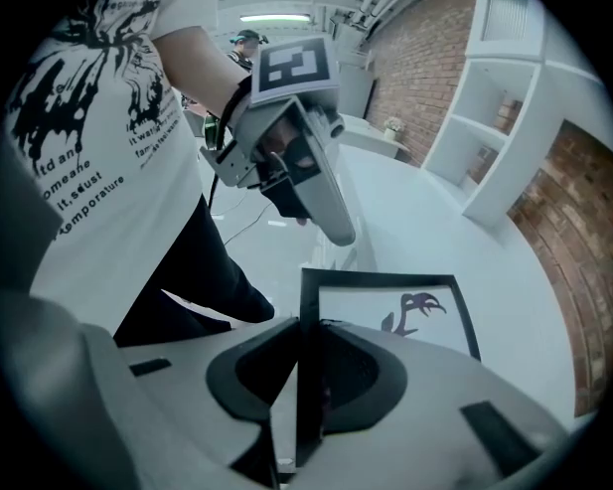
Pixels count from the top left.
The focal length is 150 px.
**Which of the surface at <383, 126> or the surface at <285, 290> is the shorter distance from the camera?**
the surface at <285, 290>

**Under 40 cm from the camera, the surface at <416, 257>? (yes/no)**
Yes

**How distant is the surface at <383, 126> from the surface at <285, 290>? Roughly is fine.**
That's roughly 198 cm.

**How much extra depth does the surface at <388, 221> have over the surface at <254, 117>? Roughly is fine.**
The surface at <388, 221> is farther by 14 cm.

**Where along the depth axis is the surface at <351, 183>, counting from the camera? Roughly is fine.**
30 cm.

